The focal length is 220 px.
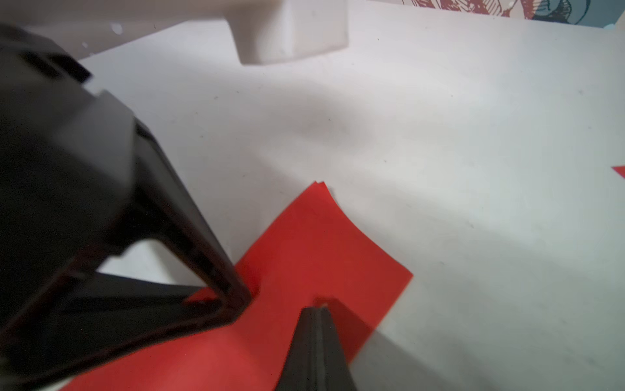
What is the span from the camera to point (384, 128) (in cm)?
18.0

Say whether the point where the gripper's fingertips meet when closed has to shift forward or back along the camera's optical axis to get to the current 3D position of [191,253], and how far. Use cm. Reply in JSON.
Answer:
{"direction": "back", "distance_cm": 2.7}

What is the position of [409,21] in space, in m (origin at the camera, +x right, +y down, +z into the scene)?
(0.142, -0.236, 0.325)

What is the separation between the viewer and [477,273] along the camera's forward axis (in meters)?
0.109

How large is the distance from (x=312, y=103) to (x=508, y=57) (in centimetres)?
22.6

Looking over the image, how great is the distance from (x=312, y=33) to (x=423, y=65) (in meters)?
0.232

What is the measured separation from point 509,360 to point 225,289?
0.385ft

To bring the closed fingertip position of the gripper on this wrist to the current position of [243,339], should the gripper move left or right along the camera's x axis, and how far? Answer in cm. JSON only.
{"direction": "left", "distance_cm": 3.2}

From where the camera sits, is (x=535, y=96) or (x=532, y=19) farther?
(x=532, y=19)

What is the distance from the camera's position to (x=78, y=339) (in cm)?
6.2

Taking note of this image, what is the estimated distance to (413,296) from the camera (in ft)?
0.343

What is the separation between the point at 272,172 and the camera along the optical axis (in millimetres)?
159

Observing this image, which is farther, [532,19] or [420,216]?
[532,19]

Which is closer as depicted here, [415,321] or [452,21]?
[415,321]

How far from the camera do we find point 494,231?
121 millimetres

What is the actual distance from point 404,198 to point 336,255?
0.057 meters

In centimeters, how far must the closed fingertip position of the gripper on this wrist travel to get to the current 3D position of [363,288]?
2.7

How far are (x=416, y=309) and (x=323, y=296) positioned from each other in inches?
1.71

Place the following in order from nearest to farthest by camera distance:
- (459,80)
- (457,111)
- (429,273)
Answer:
(429,273) → (457,111) → (459,80)

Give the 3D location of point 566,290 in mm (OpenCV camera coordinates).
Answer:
(118, 42, 102)

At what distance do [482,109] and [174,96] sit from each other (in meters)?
0.302

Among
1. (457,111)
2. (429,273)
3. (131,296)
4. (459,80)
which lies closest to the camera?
(131,296)

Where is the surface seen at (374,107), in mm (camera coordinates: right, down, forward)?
(55, -72, 199)

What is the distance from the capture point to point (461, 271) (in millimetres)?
110

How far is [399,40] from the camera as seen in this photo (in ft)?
0.935

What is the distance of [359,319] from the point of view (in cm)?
10.0

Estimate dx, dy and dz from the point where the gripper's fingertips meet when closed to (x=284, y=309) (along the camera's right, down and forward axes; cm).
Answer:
(-1.4, 0.0, 0.9)
